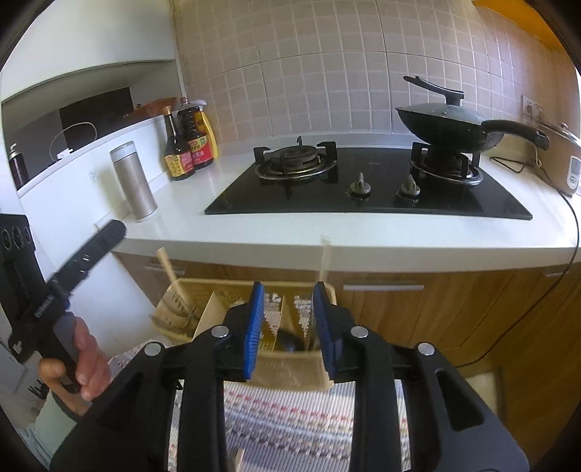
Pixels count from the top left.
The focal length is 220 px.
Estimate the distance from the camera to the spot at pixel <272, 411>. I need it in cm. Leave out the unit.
22.2
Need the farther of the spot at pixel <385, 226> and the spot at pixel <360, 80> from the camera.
spot at pixel <360, 80>
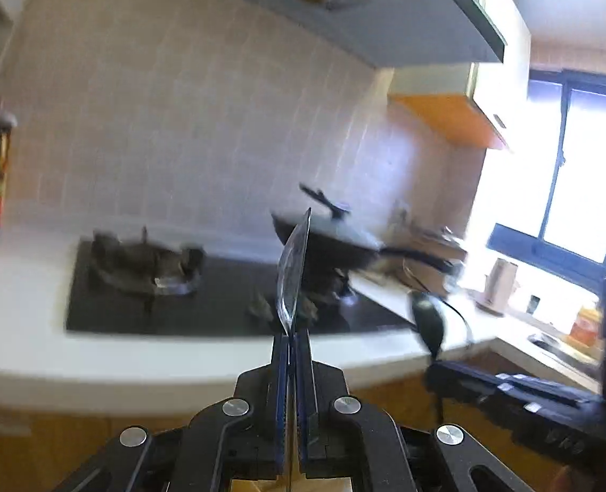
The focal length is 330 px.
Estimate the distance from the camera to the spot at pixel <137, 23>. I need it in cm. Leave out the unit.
62.3
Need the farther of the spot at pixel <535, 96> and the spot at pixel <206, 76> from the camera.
spot at pixel <535, 96>
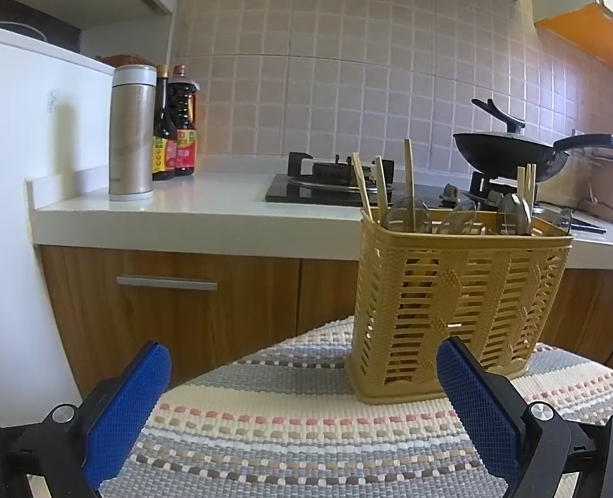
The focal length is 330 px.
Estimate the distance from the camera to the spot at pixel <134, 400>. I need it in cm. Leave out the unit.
7.6
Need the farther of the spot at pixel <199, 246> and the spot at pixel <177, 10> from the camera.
spot at pixel <177, 10>
